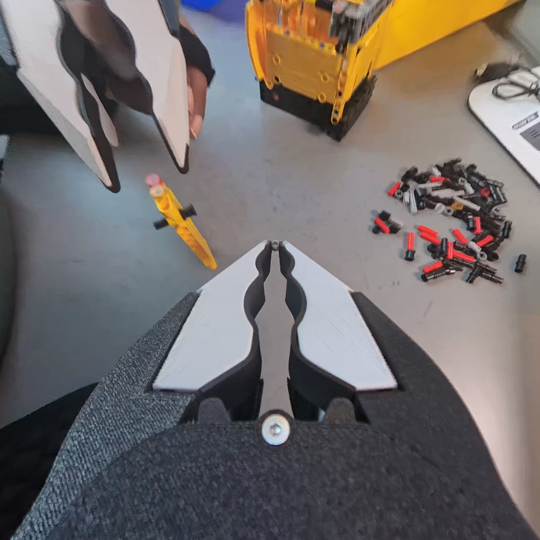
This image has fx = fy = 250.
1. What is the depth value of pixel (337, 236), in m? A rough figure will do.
0.22
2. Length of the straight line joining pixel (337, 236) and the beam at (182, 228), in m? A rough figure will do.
0.13
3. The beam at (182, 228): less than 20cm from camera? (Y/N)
Y
